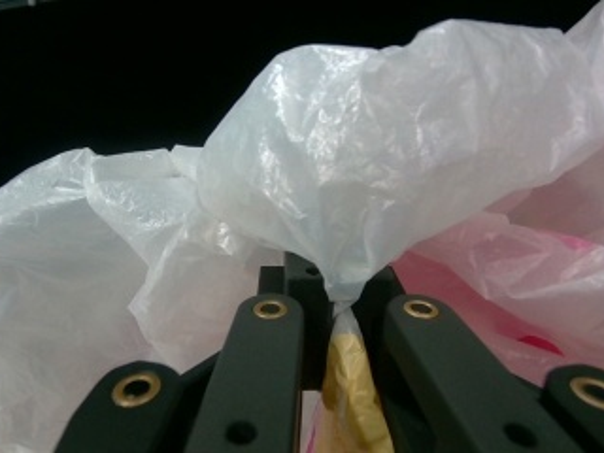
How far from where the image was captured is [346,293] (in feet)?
0.28

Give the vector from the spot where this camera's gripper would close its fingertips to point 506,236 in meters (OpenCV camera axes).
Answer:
(0.074, -0.005, 0.046)

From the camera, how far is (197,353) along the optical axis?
14.3 cm

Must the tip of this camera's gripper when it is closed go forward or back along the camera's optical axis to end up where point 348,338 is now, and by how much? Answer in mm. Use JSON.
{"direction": "back", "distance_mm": 31}

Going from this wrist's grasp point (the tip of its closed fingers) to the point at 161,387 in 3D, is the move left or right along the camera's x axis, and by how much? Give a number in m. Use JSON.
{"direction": "left", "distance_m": 0.023}

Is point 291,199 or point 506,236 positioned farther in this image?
point 506,236

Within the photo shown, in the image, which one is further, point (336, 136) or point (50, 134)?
point (50, 134)

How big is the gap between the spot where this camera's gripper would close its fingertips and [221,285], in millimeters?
41

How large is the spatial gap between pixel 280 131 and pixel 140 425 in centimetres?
6.5

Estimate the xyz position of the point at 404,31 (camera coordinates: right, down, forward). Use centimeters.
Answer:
(27.7, -53.0, 112.3)

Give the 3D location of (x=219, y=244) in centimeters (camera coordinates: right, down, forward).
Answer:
(-2.8, 0.6, 13.8)

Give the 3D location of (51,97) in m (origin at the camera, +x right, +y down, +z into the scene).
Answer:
(-0.704, -0.365, 1.110)

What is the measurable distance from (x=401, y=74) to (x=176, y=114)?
119.9cm

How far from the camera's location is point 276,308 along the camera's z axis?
8.0cm

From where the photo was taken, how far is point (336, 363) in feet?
0.26

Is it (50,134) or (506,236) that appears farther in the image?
(50,134)

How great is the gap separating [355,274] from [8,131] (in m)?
1.41

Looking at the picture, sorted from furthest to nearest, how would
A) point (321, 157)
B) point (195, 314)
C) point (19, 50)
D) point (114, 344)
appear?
point (19, 50) > point (114, 344) > point (195, 314) > point (321, 157)

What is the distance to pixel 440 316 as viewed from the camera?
7.6cm

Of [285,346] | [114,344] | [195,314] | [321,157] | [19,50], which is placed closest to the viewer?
[285,346]

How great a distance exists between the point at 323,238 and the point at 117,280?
0.12 metres

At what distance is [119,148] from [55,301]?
1.18 meters

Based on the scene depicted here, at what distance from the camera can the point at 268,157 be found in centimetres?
9.4

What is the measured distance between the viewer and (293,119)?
93 mm

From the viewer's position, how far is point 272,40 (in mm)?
1095

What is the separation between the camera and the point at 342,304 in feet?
0.29
